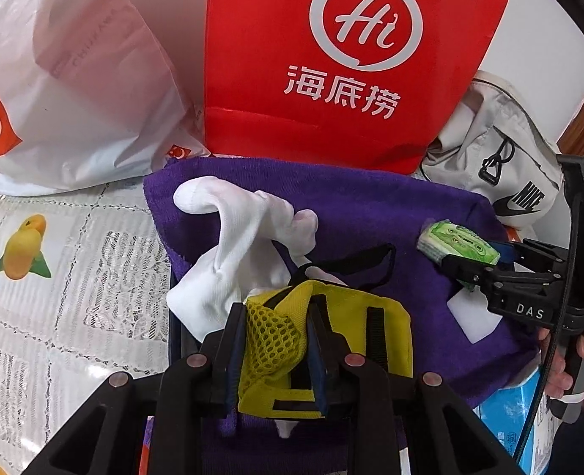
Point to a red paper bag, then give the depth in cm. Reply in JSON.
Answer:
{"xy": [346, 57], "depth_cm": 15.8}

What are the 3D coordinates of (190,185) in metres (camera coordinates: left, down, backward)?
(0.056, -0.029, -0.134)

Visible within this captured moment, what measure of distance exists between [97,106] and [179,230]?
10.3 cm

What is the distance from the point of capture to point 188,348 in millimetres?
124

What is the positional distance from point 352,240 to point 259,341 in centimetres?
13.6

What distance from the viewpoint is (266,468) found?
92 millimetres

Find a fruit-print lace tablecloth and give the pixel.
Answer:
(45, 290)

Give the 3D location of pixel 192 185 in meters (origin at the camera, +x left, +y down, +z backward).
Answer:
(0.054, -0.029, -0.132)

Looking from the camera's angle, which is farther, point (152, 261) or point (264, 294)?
point (152, 261)

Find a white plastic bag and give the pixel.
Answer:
[67, 86]

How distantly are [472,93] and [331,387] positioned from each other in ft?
1.03

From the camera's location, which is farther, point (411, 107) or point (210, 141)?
point (210, 141)

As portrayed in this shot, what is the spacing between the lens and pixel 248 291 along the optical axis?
0.13m

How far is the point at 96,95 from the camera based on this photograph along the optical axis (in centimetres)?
11.0

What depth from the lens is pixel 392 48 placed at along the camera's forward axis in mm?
147

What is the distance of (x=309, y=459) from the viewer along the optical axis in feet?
0.33

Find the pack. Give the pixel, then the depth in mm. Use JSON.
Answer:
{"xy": [458, 243], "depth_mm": 199}

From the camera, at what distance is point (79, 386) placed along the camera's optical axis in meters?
0.10

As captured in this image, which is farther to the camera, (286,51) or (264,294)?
(286,51)

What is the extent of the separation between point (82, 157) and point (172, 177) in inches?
3.06

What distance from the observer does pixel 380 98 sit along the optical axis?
18.6 cm

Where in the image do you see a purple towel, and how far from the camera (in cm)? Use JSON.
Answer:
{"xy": [363, 214], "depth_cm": 23.1}

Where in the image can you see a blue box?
(511, 421)
